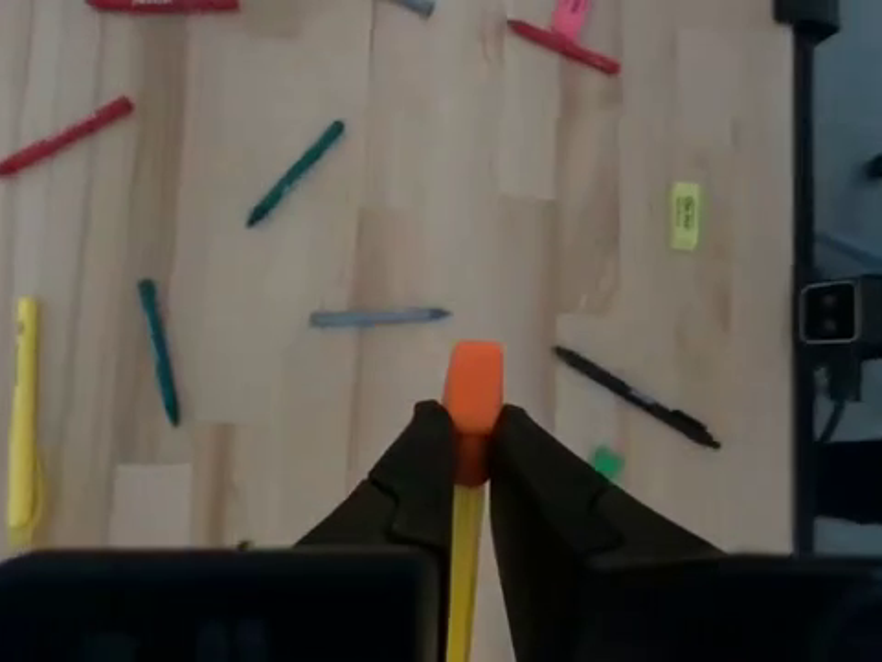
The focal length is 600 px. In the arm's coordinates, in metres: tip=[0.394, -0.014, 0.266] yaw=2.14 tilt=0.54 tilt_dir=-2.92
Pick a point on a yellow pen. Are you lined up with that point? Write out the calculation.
Yellow pen: pixel (21, 423)
Spot straight below the gripper: (355, 431)
Gap right in the picture: about -0.185 m
Gap up in the picture: about 0.003 m
Picture right, in the arm's axes = (cos(yaw), sin(yaw)) = (cos(2.14), sin(2.14)) = (-0.539, 0.842)
Picture up, in the arm's axes = (-sin(yaw), cos(yaw)) = (-0.842, -0.539)
Move = gap right * picture right + gap up * picture up = -0.185 * (-0.539, 0.842) + 0.003 * (-0.842, -0.539) = (0.097, -0.157) m
Goal = tip + move = (0.394, -0.014) + (0.097, -0.157) = (0.491, -0.171) m
Length of the move = sqrt(0.097^2 + (-0.157)^2) = 0.185 m
Lined up (within 0.02 m)? 0.185 >= 0.02, so no
